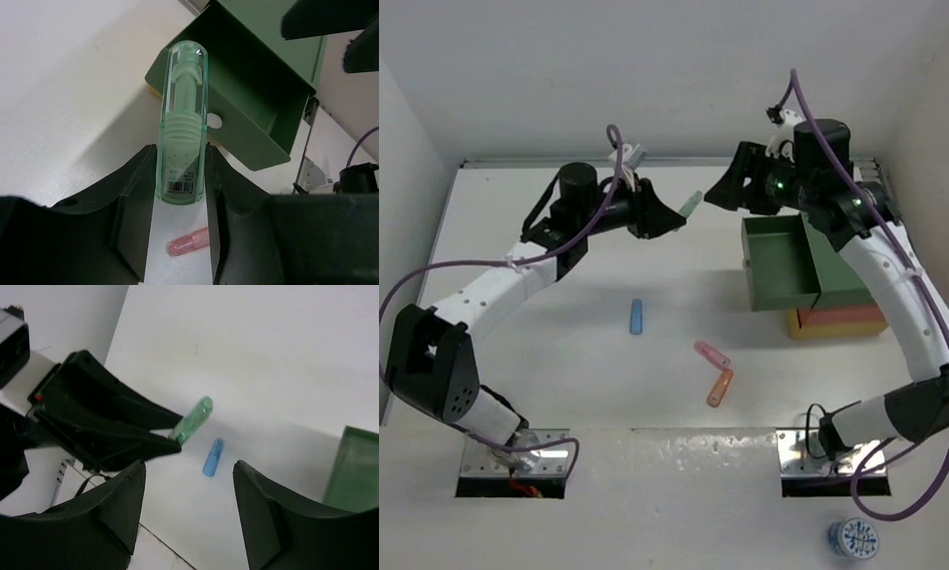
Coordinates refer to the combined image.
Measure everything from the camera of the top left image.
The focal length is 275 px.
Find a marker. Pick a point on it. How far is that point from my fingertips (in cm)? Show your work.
Where the fingertips would meet: pixel (178, 151), depth ≈ 14.9 cm
Marker: pixel (182, 131), depth ≈ 13.9 cm
Ahead = object depth - fingertip depth = 13.9 - 14.9 = -1.0 cm
Right of the fingertips ≈ 0.3 cm
Down from the fingertips ≈ -1.1 cm
Total distance = sqrt(ahead^2 + right^2 + down^2) = sqrt((-1.0)^2 + 0.3^2 + (-1.1)^2) = 1.5 cm
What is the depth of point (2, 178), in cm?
33.5
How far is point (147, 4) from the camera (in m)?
0.604
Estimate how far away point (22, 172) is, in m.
0.348
